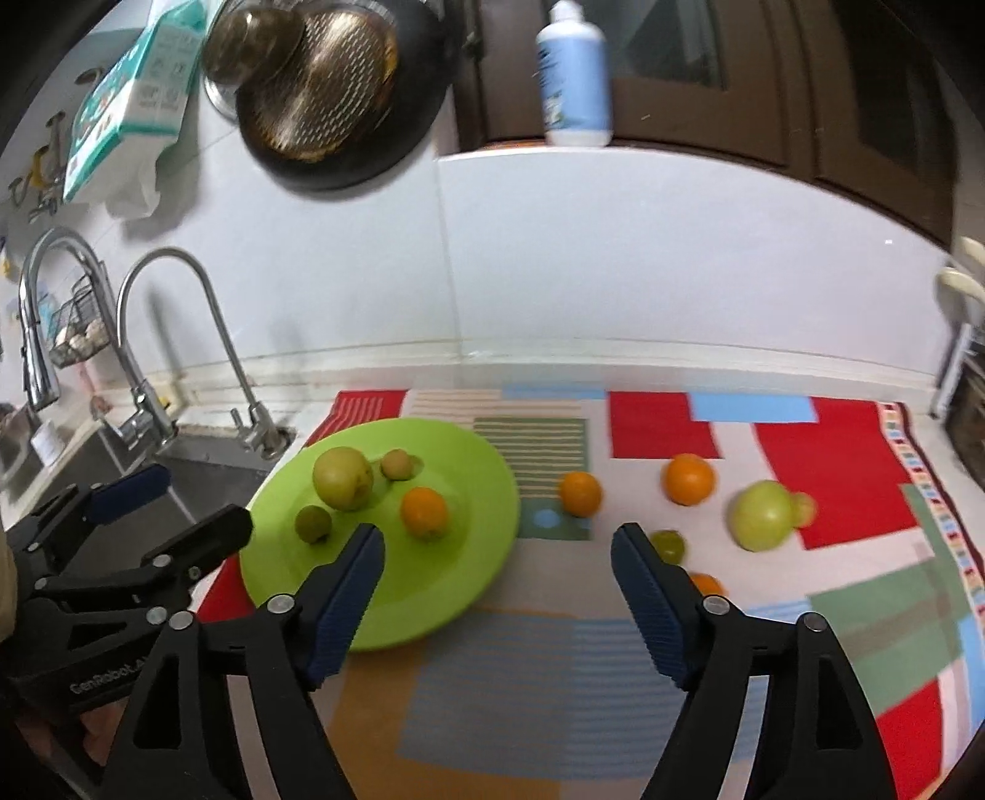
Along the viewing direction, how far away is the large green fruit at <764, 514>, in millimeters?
Around 199 millimeters.

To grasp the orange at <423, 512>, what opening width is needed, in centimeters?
Around 3.4 centimeters.

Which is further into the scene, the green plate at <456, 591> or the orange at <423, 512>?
The orange.

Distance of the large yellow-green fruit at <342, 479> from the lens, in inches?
Around 10.2 inches.

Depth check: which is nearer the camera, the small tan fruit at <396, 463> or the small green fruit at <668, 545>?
The small green fruit.

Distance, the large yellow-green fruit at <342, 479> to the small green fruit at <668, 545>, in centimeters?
Around 22.8 centimeters.

